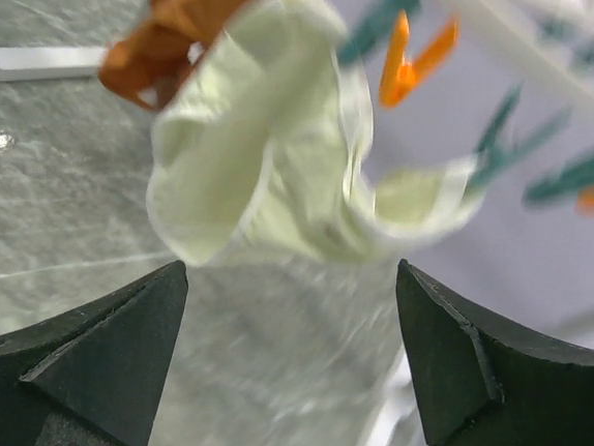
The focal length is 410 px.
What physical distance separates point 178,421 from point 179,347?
0.234ft

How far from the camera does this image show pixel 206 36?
13.52 inches

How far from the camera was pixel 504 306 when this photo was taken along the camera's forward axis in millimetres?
673

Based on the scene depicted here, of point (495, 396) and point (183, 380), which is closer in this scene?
point (495, 396)

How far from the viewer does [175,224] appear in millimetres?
324

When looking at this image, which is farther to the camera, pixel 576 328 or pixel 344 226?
pixel 576 328

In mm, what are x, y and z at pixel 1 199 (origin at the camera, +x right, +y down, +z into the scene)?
(-282, -23, 389)

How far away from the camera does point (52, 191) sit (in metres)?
0.421

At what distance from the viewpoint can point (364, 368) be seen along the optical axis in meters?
0.571

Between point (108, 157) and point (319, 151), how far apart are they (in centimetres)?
32.6

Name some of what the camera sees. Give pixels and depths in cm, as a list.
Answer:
- underwear (266, 173): 29.2 cm

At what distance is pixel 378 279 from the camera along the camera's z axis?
68.5 cm

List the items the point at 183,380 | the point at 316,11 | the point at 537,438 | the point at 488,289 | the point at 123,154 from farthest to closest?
the point at 488,289 → the point at 123,154 → the point at 183,380 → the point at 316,11 → the point at 537,438

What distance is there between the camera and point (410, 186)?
0.853 feet

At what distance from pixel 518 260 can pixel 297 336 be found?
377 mm

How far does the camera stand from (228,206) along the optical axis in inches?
12.68

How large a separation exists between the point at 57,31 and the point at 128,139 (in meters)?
0.171

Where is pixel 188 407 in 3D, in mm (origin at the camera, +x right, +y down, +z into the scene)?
(-107, 183, 403)
